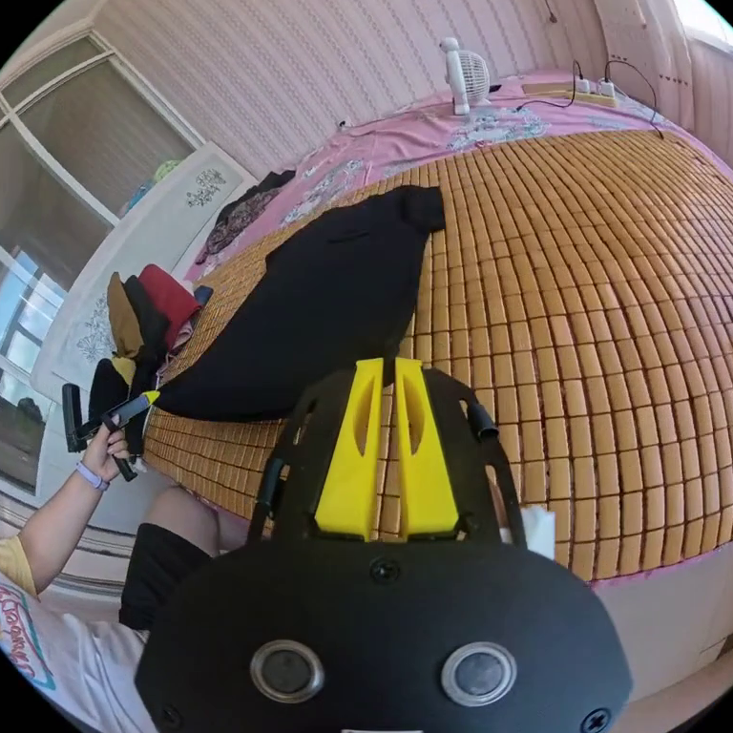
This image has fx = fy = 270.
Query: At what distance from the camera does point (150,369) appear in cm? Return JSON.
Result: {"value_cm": 73.9}
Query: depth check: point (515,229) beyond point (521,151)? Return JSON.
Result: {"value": false}
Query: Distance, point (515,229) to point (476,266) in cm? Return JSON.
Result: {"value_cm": 9.5}
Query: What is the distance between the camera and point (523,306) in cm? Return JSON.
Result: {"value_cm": 27.2}
